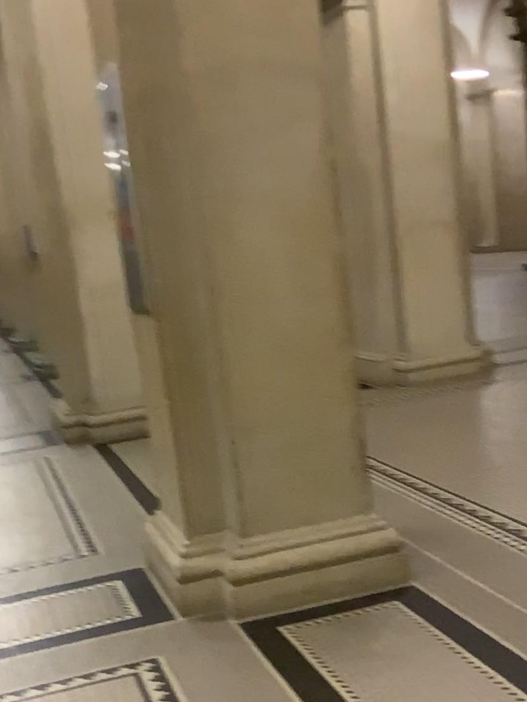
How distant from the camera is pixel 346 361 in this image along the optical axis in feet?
12.8

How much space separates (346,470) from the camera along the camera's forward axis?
3.90 meters

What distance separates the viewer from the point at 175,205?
371 cm

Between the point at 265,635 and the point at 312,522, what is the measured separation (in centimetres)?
51

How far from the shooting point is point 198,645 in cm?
353

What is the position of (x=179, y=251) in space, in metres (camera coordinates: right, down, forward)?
(-0.31, -0.37, 3.76)

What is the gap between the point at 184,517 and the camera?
3994 mm

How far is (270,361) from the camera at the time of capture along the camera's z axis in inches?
149

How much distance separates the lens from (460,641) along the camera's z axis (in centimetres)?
332

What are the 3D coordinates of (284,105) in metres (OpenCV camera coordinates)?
(0.07, -0.89, 3.72)

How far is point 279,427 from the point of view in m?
3.81

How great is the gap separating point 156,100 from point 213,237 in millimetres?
534

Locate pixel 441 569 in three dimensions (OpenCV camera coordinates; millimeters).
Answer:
(701, 865, 3975)

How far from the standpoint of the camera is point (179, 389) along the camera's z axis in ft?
12.9
